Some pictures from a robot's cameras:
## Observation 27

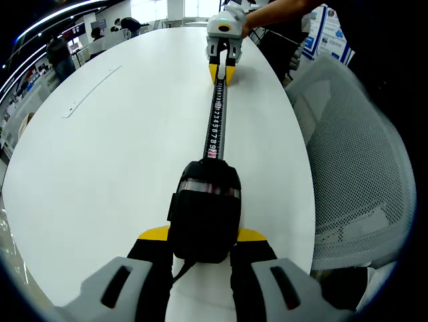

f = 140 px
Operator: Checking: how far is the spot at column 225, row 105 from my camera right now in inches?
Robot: 9.9
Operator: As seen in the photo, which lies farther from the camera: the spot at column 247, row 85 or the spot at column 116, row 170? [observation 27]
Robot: spot at column 247, row 85
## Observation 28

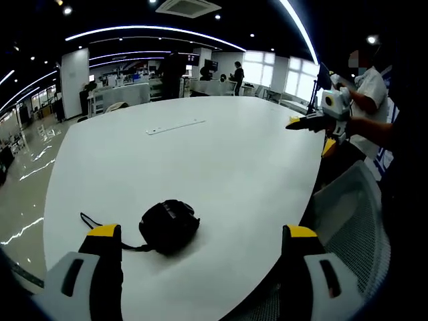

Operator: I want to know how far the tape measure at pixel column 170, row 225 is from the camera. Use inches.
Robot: 6.6
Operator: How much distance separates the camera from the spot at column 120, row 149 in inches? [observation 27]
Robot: 7.5
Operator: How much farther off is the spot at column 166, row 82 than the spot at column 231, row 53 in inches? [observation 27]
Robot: 1.8
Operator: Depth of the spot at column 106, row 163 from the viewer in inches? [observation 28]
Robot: 14.3
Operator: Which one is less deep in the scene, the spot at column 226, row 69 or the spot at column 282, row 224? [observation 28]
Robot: spot at column 282, row 224
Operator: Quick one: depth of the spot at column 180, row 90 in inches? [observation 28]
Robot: 139.2
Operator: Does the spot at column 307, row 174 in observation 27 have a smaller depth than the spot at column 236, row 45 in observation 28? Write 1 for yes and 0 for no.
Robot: 1
